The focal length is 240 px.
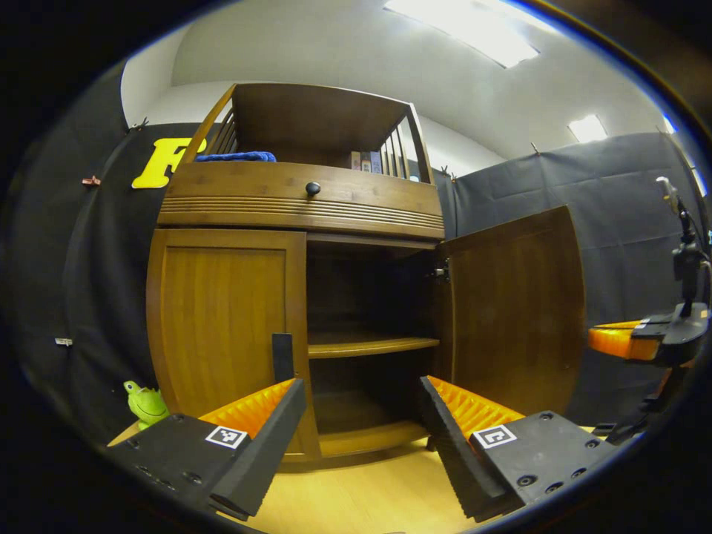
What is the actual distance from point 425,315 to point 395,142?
2.404 ft

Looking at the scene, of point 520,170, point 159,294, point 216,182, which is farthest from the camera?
point 520,170

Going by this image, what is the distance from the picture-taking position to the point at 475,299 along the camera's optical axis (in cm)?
39.1

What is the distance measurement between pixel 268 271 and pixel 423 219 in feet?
1.022

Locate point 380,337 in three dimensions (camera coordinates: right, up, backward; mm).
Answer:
(54, -174, -496)

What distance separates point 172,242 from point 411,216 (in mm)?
440

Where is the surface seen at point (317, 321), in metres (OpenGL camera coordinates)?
(-0.112, -0.180, -0.669)

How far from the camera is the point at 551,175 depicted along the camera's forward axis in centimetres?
80.3

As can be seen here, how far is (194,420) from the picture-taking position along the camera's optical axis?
0.061m

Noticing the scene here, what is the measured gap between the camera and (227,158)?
40.6 cm

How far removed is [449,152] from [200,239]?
7.075 feet

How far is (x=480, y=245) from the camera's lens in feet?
1.261

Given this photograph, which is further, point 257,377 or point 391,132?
point 391,132

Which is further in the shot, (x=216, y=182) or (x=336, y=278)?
(x=336, y=278)

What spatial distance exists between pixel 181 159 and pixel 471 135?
2.735 m

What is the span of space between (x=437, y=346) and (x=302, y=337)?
0.901ft

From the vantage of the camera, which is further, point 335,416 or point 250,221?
point 335,416

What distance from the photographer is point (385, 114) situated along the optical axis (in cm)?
66.9

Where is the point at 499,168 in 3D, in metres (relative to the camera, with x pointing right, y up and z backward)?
(0.838, 0.661, -1.100)

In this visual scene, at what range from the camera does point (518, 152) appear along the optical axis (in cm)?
212.0

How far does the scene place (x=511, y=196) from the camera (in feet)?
3.392

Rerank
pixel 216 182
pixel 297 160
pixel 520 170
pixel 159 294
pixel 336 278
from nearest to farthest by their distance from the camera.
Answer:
pixel 159 294
pixel 216 182
pixel 336 278
pixel 297 160
pixel 520 170

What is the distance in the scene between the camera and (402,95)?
5.187 feet
